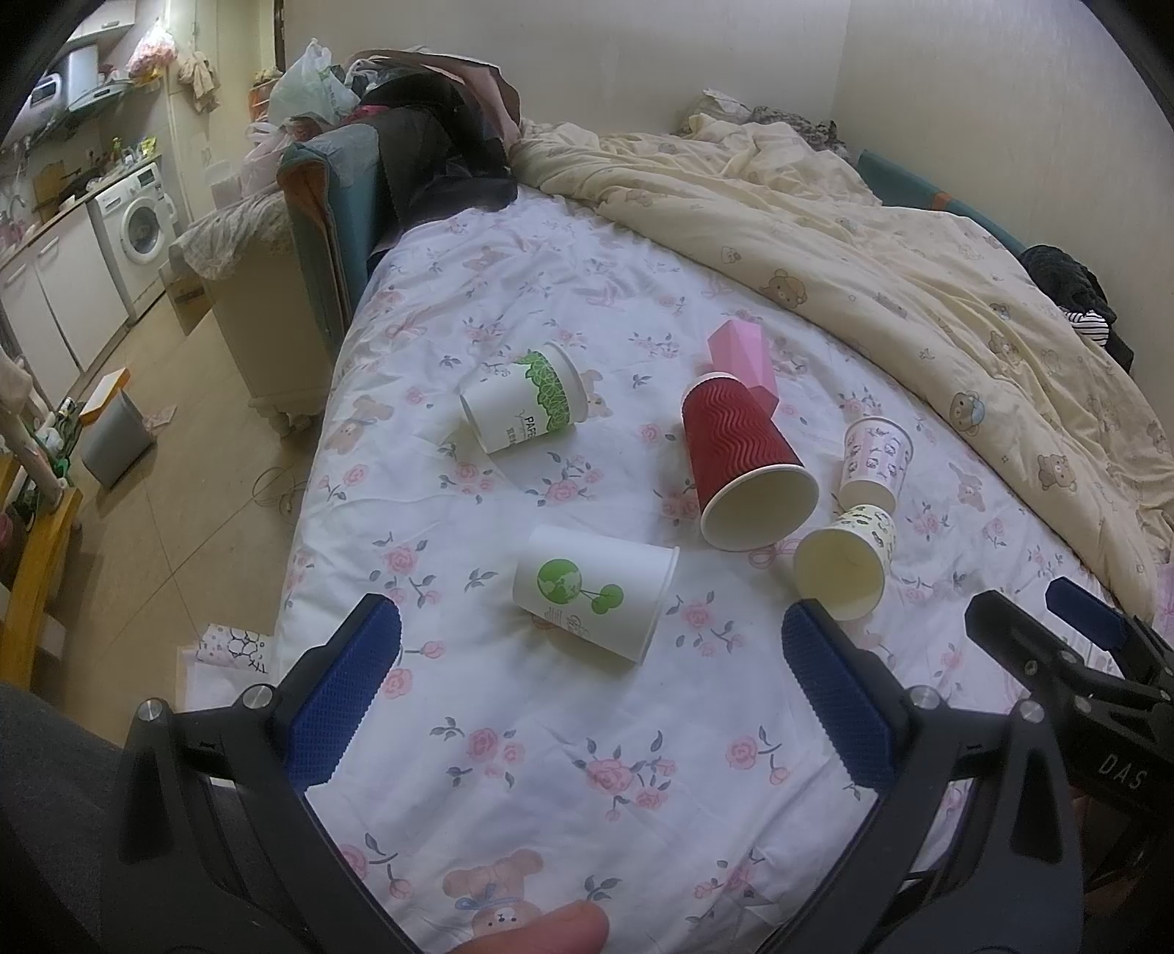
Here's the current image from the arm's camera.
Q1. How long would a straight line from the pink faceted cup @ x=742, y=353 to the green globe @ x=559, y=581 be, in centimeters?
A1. ~29.0cm

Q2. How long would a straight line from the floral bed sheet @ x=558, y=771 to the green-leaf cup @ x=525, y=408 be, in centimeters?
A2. ~24.2cm

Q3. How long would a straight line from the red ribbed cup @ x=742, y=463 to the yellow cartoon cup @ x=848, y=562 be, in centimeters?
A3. ~10.0cm

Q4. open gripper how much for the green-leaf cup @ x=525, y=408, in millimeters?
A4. roughly 59mm

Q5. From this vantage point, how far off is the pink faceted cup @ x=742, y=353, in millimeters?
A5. Roughly 405mm.

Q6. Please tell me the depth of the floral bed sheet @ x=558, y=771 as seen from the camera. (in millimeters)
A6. Estimated at 203mm.

